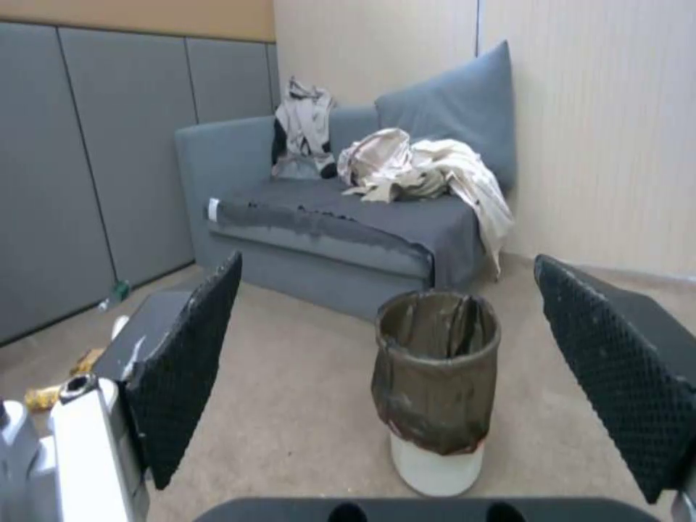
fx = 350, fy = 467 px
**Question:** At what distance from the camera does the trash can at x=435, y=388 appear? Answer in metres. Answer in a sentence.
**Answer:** The depth is 0.64 m.

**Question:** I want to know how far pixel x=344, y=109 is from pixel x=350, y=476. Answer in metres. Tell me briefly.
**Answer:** About 1.48 m apart.

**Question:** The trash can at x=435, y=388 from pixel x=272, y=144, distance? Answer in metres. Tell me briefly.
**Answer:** roughly 1.77 m

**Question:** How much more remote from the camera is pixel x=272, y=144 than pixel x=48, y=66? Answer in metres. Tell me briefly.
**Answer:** By about 0.67 m.

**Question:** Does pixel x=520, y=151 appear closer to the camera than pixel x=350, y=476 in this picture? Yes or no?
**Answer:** no

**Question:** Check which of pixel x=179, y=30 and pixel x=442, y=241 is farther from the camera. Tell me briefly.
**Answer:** Probably pixel x=179, y=30.

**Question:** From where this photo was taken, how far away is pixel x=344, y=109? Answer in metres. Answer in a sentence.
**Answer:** It's roughly 1.90 m from the lens.

